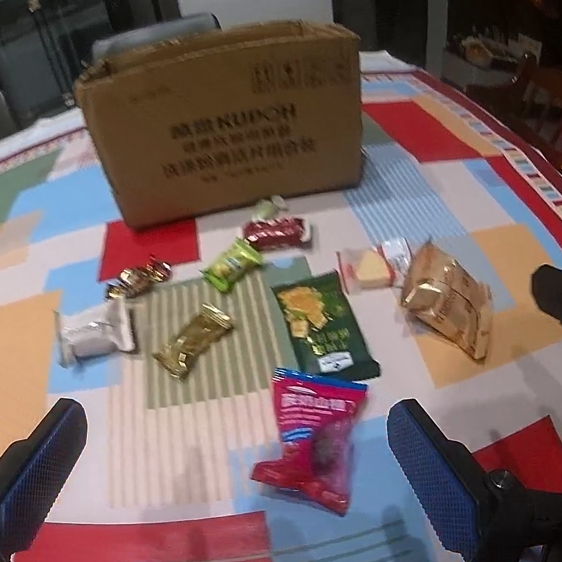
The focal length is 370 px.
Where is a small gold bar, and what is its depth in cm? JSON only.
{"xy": [193, 339], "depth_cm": 25.3}
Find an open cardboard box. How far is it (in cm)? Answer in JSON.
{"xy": [230, 131], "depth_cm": 27.8}
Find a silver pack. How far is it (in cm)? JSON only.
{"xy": [96, 333], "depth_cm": 25.0}
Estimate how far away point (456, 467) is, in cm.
6.8
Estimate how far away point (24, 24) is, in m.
1.032
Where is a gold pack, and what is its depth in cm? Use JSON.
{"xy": [449, 297], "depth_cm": 20.9}
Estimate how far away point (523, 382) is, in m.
0.192
